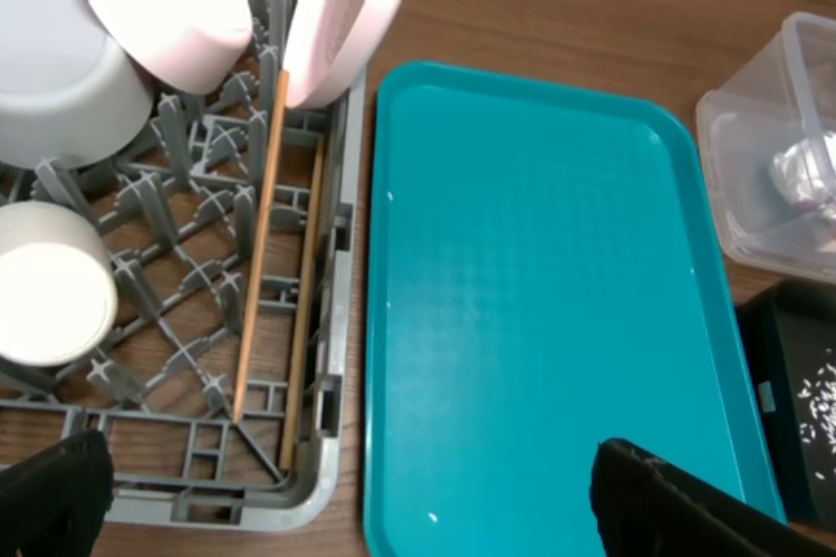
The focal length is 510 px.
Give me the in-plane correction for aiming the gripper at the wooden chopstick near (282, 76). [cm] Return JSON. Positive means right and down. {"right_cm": -4.9, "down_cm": -4.7}
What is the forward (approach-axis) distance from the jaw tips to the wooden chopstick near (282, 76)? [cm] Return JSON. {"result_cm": 29.4}
